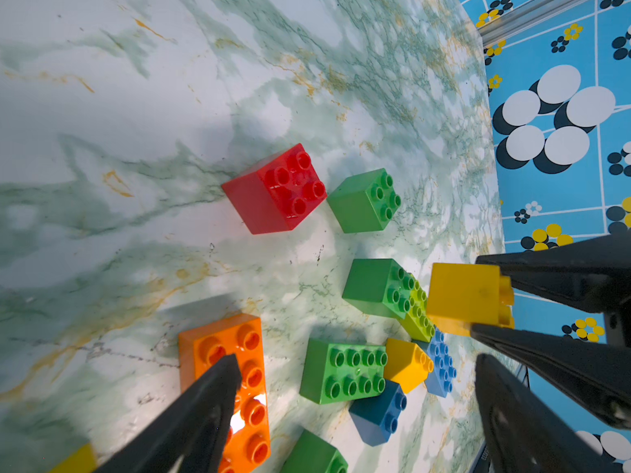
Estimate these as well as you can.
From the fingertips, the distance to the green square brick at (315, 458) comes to 10.3 cm.
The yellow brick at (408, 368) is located 15.3 cm from the end effector's fingertips.
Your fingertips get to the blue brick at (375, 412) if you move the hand 1.7 cm right, 11.8 cm down and 5.3 cm forward.
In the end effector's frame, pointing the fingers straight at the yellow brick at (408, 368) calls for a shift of 4.7 cm right and 11.8 cm down.
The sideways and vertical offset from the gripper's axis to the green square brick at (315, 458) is 2.1 cm left and 10.0 cm down.
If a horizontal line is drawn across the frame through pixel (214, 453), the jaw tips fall above it.
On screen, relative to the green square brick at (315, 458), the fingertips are higher.
